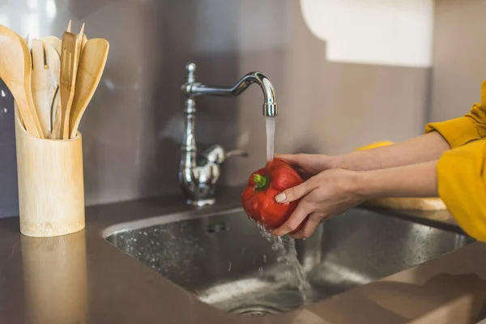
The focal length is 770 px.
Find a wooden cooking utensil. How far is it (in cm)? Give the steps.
Position in the image: (67, 78)
Edge pixels: (64, 138), (70, 32)
Apparent size = sqrt((70 - 64)^2 + (138 - 32)^2) = 106 px
True size: about 13.9 cm
Distance from the camera = focal length * true size / apparent size = 770 * 13.9 / 106 = 101.0 cm
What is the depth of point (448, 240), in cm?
112.5
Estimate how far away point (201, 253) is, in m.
1.21
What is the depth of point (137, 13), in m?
1.21
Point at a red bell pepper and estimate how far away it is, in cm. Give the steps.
Position in the image: (268, 193)
Edge pixels: (262, 224), (281, 159)
Apparent size = sqrt((281 - 262)^2 + (224 - 159)^2) = 68 px
True size: about 9.0 cm
Distance from the camera = focal length * true size / apparent size = 770 * 9.0 / 68 = 101.9 cm
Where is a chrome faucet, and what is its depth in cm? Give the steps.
Position in the image: (215, 155)
Edge pixels: (187, 201), (249, 73)
Apparent size = sqrt((249 - 187)^2 + (201 - 73)^2) = 142 px
True size: about 22.8 cm
Distance from the camera = focal length * true size / apparent size = 770 * 22.8 / 142 = 123.6 cm
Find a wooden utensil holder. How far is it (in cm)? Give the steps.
Position in the image: (49, 183)
Edge pixels: (15, 107), (57, 235)
Apparent size = sqrt((57 - 15)^2 + (235 - 107)^2) = 135 px
True size: about 17.7 cm
Distance from the camera = focal length * true size / apparent size = 770 * 17.7 / 135 = 101.0 cm
